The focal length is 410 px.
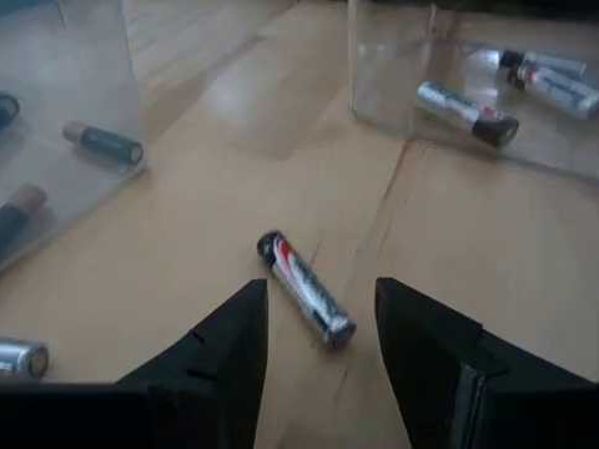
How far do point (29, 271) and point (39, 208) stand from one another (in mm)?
34

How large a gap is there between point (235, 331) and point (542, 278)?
0.110m

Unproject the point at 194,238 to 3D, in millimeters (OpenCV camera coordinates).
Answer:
(-39, 5, 149)

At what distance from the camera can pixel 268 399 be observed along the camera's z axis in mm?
105

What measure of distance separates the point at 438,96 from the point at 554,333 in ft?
0.414

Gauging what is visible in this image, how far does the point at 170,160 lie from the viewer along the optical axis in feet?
0.614

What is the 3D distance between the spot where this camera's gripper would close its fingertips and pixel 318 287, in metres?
0.014

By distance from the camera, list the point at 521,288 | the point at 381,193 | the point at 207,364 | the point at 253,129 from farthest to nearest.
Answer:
the point at 253,129 > the point at 381,193 > the point at 521,288 > the point at 207,364

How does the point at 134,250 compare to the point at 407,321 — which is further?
the point at 134,250

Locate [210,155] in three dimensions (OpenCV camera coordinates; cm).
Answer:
(-4.3, -3.3, 19.1)

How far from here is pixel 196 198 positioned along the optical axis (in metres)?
0.166

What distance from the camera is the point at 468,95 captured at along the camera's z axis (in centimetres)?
23.4

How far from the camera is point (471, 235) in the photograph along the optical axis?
5.93 inches

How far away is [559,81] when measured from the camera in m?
0.210

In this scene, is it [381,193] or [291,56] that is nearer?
[381,193]

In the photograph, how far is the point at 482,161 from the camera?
0.185m

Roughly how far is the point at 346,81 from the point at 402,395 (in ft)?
0.669

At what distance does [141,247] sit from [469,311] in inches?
4.45

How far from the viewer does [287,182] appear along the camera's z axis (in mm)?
174

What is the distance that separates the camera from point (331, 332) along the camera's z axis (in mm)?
113

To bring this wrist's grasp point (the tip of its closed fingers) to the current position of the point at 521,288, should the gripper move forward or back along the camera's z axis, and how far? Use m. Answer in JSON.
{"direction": "forward", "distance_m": 0.022}

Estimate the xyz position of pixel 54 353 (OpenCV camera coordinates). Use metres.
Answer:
(-0.071, 0.038, 0.113)

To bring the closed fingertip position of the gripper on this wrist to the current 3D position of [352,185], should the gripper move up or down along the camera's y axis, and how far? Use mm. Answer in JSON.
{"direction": "up", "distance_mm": 37}

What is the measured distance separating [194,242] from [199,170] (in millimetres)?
47

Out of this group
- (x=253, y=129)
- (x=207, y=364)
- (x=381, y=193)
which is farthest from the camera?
(x=253, y=129)

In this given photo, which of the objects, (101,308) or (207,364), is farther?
(101,308)

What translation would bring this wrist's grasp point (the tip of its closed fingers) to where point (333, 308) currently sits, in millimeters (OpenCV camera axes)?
(5, 4, 8)
